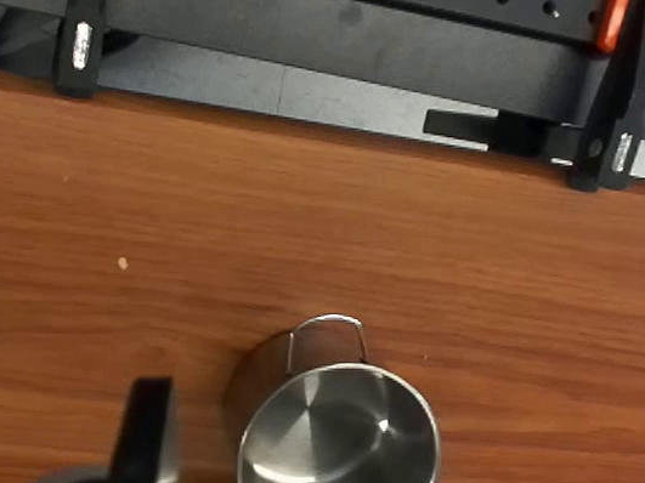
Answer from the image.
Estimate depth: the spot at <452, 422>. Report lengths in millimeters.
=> 491 mm.
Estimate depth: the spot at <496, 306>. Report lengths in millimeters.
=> 485 mm.
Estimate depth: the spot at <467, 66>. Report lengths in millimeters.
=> 477 mm.
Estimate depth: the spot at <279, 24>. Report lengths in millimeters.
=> 447 mm.
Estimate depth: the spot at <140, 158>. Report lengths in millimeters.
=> 425 mm.
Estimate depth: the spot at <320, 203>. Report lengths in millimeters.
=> 451 mm.
